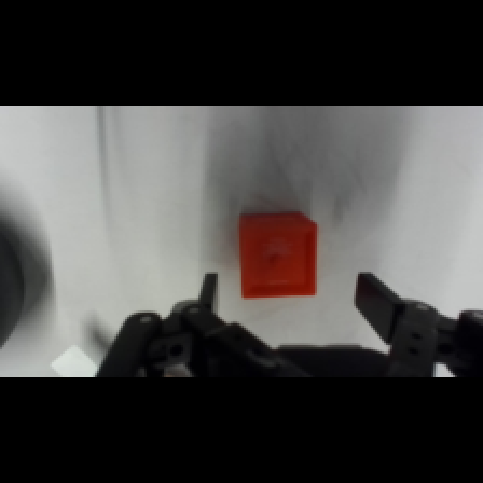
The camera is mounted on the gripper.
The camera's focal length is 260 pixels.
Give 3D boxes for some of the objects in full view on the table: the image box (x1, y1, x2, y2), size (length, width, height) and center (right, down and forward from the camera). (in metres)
- red plastic cube: [239, 213, 317, 298]; [0.056, 0.053, 0.052]; [0.027, 0.008, 0.209] m

